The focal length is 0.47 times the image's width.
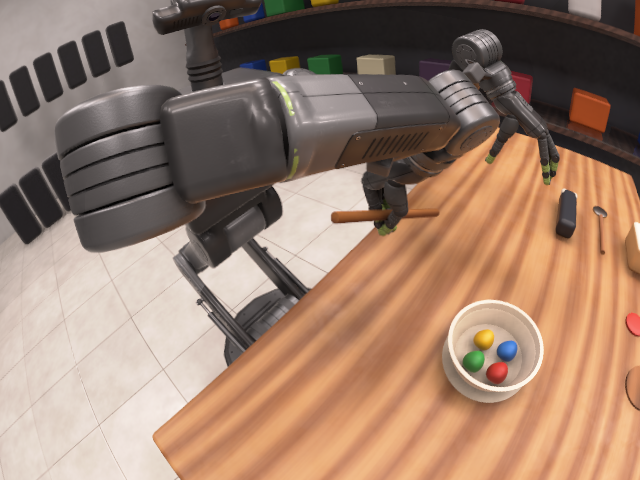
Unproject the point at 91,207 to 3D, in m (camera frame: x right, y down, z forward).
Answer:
(-0.126, -0.018, 0.132)

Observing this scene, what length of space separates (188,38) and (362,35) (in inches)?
110.03

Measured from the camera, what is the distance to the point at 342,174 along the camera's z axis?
2458 mm

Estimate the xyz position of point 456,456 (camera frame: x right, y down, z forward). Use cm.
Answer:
(18.4, 29.2, 30.2)

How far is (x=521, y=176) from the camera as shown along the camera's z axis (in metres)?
0.772

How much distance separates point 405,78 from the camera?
219 mm

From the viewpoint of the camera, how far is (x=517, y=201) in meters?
0.684

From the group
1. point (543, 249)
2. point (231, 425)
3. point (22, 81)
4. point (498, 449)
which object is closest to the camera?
point (498, 449)

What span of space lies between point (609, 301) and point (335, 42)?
3.290 meters

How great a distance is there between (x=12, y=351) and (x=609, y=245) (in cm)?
339.4

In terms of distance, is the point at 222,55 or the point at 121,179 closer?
the point at 121,179

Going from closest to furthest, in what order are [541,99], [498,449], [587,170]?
[498,449], [587,170], [541,99]

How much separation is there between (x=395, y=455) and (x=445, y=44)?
2.823 metres

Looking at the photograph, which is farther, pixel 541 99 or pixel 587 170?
pixel 541 99

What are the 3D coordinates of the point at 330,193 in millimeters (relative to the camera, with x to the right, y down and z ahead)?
(80, -352, 2259)

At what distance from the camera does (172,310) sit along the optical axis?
5.173 feet

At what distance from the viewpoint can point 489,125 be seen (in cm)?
24.5

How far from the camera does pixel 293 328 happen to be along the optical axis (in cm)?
50.7

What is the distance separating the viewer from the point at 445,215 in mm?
680

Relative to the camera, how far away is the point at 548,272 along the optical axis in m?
0.499

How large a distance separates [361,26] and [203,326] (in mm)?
2953

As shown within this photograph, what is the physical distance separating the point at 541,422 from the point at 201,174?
0.518 metres

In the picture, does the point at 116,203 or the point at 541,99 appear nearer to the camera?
the point at 116,203
